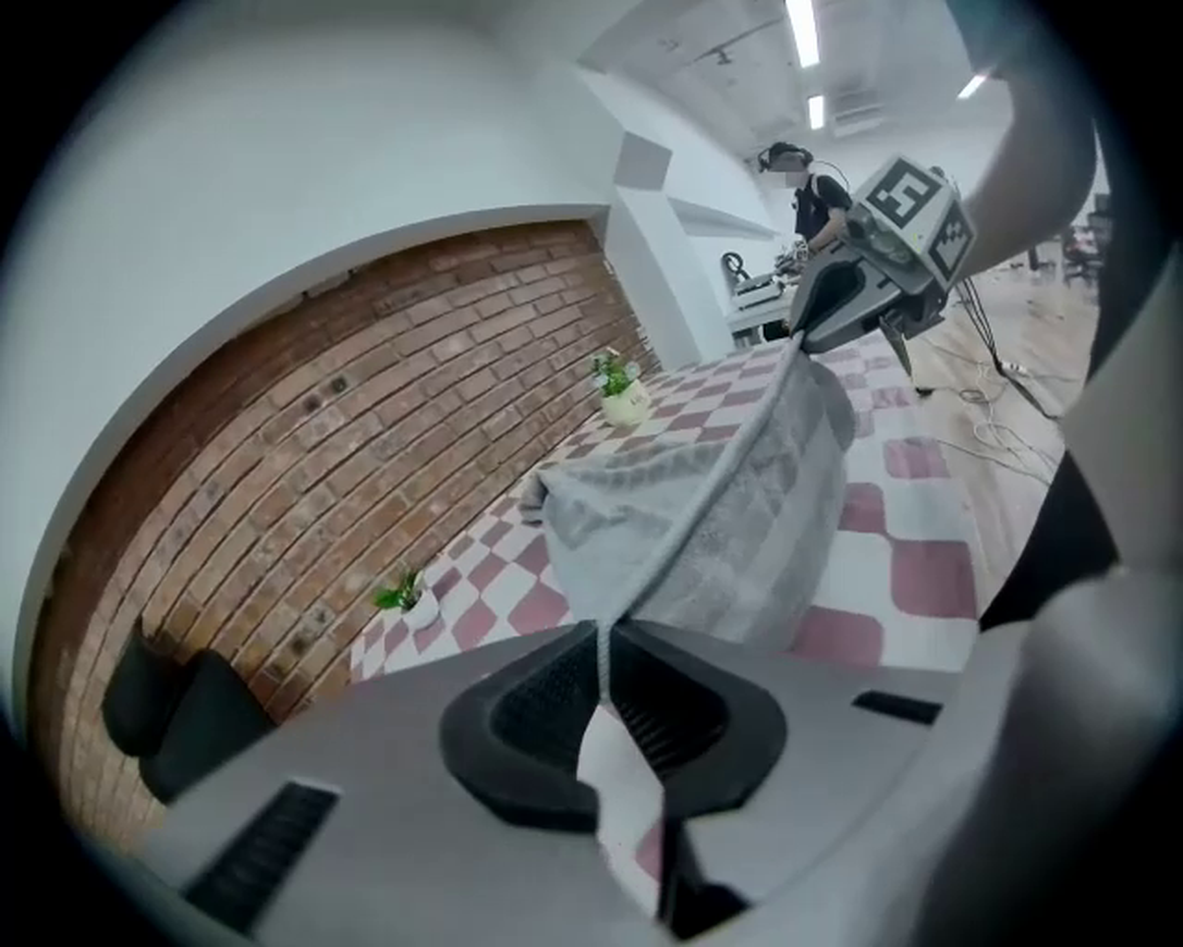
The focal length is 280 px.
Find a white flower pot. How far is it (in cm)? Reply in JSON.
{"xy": [625, 409], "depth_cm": 66.2}
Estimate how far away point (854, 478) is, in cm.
21.6
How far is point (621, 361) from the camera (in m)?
0.650
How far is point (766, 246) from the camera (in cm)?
292.3
